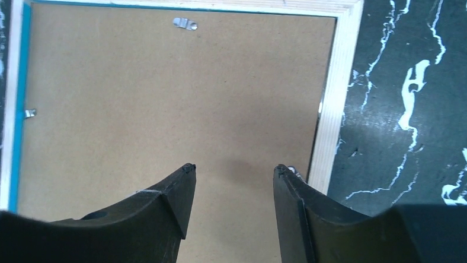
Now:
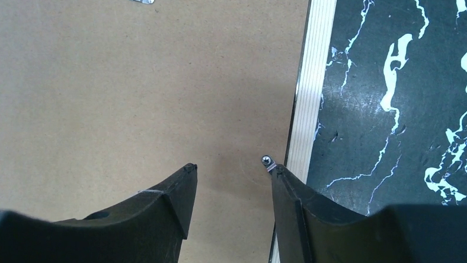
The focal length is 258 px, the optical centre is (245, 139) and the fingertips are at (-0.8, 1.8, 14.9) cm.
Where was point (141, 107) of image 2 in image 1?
[180, 118]
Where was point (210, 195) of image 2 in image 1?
[236, 201]
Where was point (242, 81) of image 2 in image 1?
[271, 99]
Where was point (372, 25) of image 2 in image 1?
[391, 52]
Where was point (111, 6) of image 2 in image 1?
[160, 31]
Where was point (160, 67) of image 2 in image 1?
[198, 84]
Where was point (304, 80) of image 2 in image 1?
[327, 99]
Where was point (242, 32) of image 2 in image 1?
[273, 55]
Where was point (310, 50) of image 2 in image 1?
[333, 72]
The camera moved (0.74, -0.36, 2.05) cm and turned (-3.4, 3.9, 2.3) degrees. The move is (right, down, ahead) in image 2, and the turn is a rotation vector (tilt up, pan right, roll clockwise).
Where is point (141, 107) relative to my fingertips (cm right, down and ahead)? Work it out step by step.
Same point in image 1: (180, 118)
Lens distortion: small
With the camera's turn undone = (180, 118) rotated by (3.4, -3.9, -2.3) degrees = (159, 105)
Disparity in x = 159 − 141 = 18 px
Pixels from centre = 159 − 245 = -86 px
Depth = (focal length × move right − pixels from centre × move ahead) ÷ disparity = (258 × 0.74 − (-86) × 2.05) ÷ 18 = (190.92 − (-176.3)) ÷ 18 = 367.22 ÷ 18 = 20.4 cm
Right of the camera = (x − centre x) × depth ÷ focal length = (141 − 245) × 20.4 ÷ 258 = -8.2 cm
Down from the camera = (y − centre y) × depth ÷ focal length = (107 − 139) × 20.4 ÷ 258 = -2.5 cm
Offset = (right, down, depth) − fingertips = (-8.2, -2.5, 20.4) − (-0.8, 1.8, 14.9) = (-7.4, -4.3, 5.5) cm
Would closing now pinch that exact spot? no
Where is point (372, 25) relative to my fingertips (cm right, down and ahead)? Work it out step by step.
Same point in image 1: (391, 52)
Lens distortion: small
With the camera's turn undone = (391, 52) rotated by (3.4, -3.9, -2.3) degrees = (368, 33)
Disparity in y = 33 − 25 = 8 px, too small to triangulate
Depth by eye ≈ 17.4 cm
Right of the camera = (x − centre x) × depth ÷ focal length = (372 − 245) × 17.4 ÷ 258 = 8.6 cm
Down from the camera = (y − centre y) × depth ÷ focal length = (25 − 139) × 17.4 ÷ 258 = -7.7 cm
Offset = (right, down, depth) − fingertips = (8.6, -7.7, 17.4) − (-0.8, 1.8, 14.9) = (9.4, -9.5, 2.5) cm
Would closing now pinch that exact spot? no
